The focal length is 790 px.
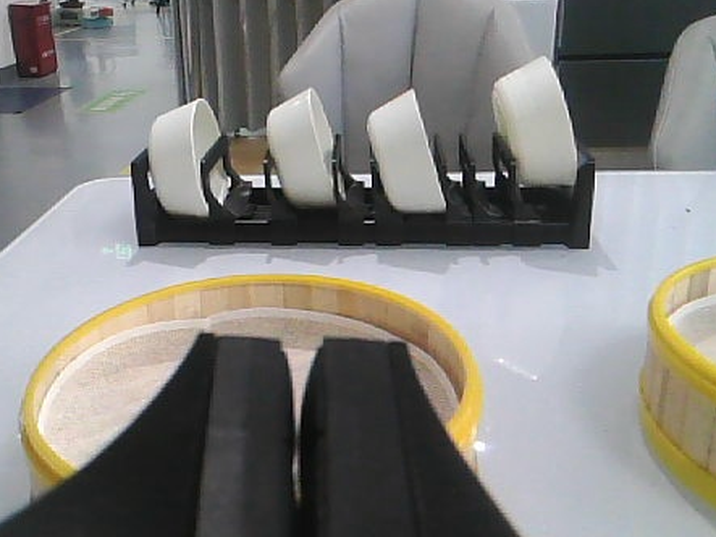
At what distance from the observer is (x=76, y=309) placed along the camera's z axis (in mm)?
607

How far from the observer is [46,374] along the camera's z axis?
39.5cm

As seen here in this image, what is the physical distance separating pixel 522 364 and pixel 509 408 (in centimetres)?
5.5

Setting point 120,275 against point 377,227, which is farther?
point 377,227

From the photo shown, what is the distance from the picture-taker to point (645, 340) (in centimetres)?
56.4

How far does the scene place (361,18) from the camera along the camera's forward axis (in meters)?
1.618

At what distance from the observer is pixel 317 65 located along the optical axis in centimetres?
157.9

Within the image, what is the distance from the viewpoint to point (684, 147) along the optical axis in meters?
1.011

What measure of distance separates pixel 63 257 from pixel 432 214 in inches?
13.24

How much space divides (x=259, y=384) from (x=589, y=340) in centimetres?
49.2

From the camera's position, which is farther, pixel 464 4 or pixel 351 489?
pixel 464 4

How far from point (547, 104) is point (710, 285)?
23.5 cm

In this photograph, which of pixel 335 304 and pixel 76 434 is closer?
pixel 76 434

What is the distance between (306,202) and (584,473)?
0.378 metres

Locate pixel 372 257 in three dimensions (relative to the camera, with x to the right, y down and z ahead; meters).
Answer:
(0.013, -0.009, 0.701)

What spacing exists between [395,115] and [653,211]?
0.287 m

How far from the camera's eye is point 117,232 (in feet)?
2.491

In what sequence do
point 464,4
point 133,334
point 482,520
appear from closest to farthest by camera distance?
point 482,520
point 133,334
point 464,4

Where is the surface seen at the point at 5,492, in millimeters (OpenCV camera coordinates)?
(-183, 116, 410)

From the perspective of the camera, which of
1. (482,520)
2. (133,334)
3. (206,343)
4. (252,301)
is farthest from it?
(252,301)

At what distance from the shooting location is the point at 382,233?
719 millimetres

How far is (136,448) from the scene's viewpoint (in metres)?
0.085

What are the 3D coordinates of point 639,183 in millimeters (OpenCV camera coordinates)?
(305, -93, 888)
